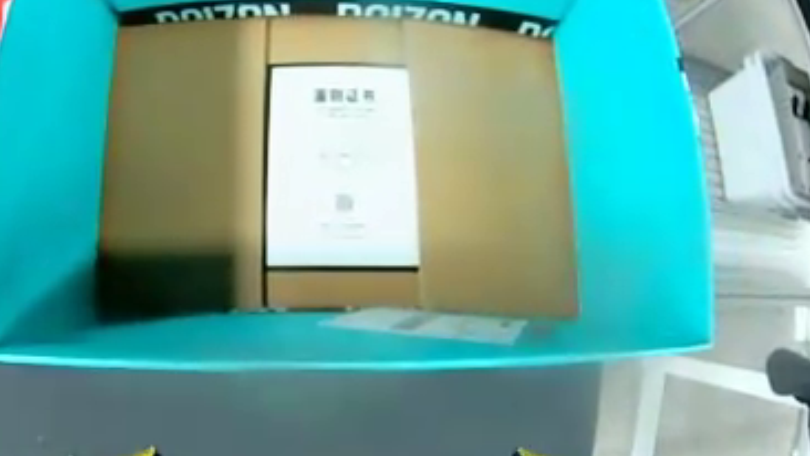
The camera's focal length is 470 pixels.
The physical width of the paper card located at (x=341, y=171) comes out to 11 cm.
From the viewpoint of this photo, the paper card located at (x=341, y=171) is 35 cm away.
